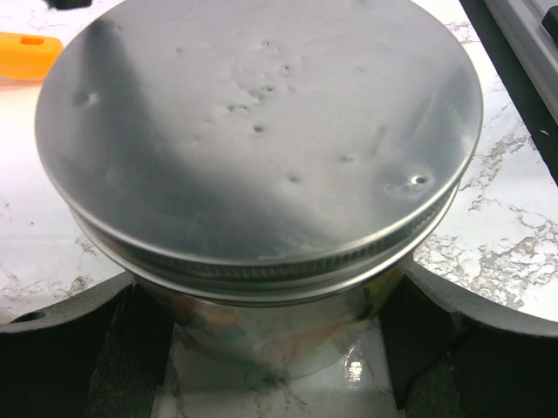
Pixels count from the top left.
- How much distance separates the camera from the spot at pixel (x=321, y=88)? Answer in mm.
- 64 millimeters
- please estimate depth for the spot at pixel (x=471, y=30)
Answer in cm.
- 25.7 centimeters
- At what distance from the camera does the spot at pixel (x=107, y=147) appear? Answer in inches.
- 2.2 inches
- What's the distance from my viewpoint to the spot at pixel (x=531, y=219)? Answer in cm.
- 16.3 centimeters
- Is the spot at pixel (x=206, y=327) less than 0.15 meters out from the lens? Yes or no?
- yes
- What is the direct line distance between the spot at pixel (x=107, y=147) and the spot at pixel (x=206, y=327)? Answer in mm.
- 45 millimeters
